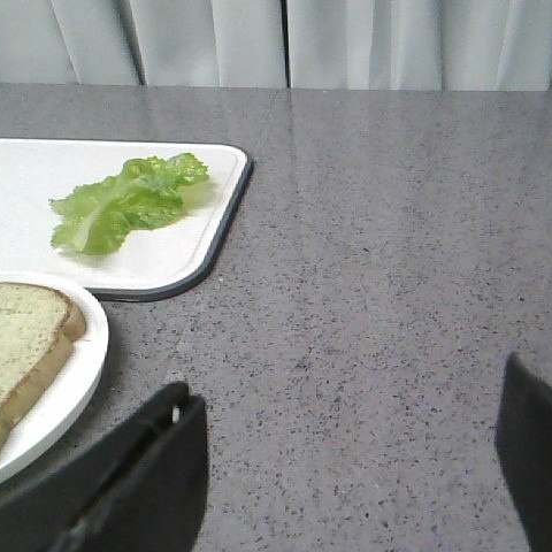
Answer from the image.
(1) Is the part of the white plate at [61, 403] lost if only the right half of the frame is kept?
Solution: yes
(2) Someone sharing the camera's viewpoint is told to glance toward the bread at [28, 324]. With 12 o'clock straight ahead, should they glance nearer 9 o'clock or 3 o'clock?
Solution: 9 o'clock
